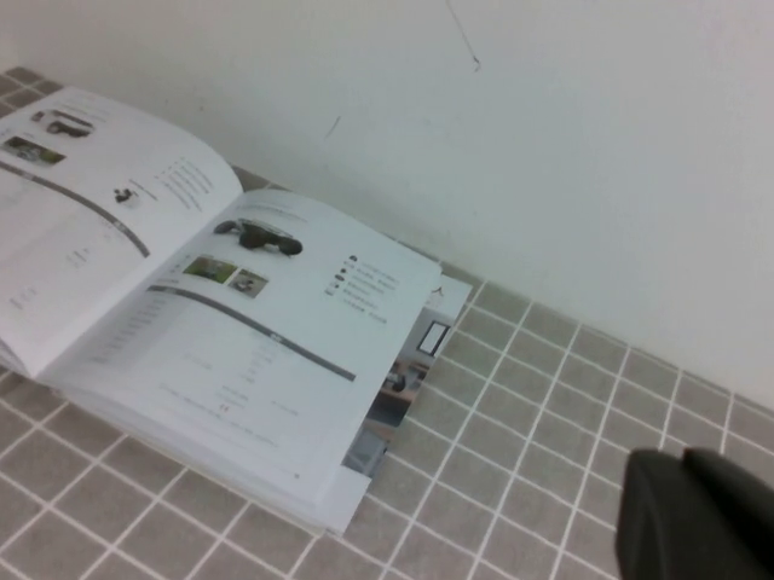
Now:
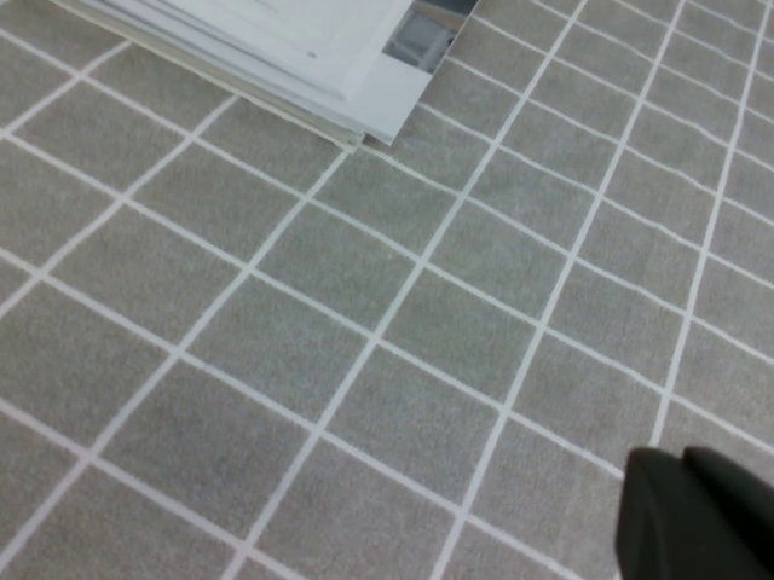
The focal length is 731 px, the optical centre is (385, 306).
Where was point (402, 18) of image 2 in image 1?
[354, 435]
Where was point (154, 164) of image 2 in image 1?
[198, 562]
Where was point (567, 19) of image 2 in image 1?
[469, 410]
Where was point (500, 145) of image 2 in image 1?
[415, 521]
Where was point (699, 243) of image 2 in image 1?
out of view
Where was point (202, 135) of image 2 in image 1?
[227, 536]
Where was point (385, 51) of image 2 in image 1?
[343, 463]
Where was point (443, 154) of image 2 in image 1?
[377, 532]
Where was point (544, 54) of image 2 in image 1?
[451, 442]
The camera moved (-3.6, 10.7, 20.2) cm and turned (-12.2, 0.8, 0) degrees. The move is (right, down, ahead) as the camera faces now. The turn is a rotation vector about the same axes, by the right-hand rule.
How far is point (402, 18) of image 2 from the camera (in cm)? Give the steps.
In image 1: (354, 435)
Lens distortion: small
Without the rotation = (354, 435) rotated by (12.2, -0.8, 0) degrees = (344, 278)
Shift in y = 278 - 18 = 260 px
Pixels from centre = 278 - 306 = -28 px
Depth = (focal length * move down - pixels from centre * move ahead) / shift = (731 * 10.7 - (-28) * 20.2) / 260 = (7821.7 - (-565.6)) / 260 = 8387.3 / 260 = 32.3 cm
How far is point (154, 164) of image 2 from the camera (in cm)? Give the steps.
In image 1: (198, 562)
Lens distortion: small
Without the rotation = (198, 562) rotated by (12.2, -0.8, 0) degrees = (197, 398)
Shift in y = 398 - 164 = 234 px
Pixels from centre = 398 - 306 = 92 px
Depth = (focal length * move down - pixels from centre * move ahead) / shift = (731 * 10.7 - 92 * 20.2) / 234 = (7821.7 - 1858.4) / 234 = 5963.3 / 234 = 25.5 cm
